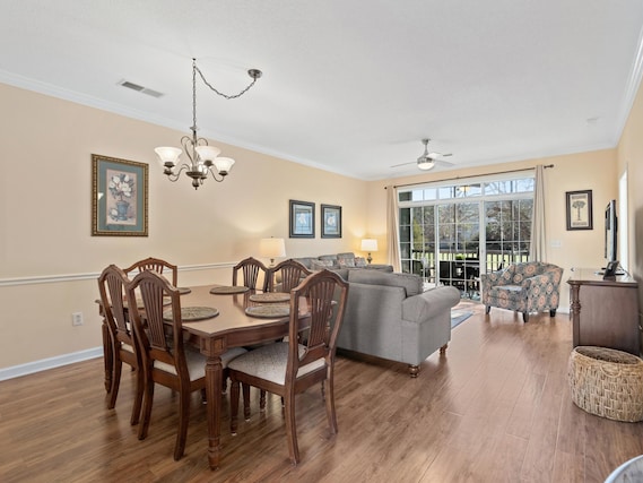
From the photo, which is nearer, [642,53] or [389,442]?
[389,442]

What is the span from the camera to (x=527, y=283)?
202 inches

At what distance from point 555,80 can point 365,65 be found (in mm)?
1796

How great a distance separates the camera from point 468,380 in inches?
120

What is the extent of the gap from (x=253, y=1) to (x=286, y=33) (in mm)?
366

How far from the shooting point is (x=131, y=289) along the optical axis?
2.07 m

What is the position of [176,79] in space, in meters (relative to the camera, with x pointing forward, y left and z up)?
(3.23, 1.33, 1.48)

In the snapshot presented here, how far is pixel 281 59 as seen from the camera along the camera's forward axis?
9.34ft

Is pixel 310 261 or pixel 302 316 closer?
pixel 302 316

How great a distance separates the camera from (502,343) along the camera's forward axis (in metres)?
4.08

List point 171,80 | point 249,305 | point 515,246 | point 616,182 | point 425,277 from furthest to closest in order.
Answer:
point 425,277 → point 515,246 → point 616,182 → point 171,80 → point 249,305

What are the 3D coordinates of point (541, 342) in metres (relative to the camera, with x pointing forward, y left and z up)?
(4.10, -2.60, -1.19)

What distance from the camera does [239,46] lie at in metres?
2.67

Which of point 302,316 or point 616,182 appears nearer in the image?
point 302,316

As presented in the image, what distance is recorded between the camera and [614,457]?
1.94 m

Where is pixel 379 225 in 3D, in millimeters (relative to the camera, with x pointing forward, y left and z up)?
(7965, -1317, 364)

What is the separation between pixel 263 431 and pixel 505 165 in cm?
605

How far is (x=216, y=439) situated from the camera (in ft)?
6.24

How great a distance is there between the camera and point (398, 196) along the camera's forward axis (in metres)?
7.73

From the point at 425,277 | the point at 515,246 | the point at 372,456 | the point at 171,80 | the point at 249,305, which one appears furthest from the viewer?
the point at 425,277

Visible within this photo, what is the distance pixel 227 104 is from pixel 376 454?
3.50m

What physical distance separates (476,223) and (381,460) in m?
5.68

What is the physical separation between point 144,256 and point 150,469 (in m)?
2.67
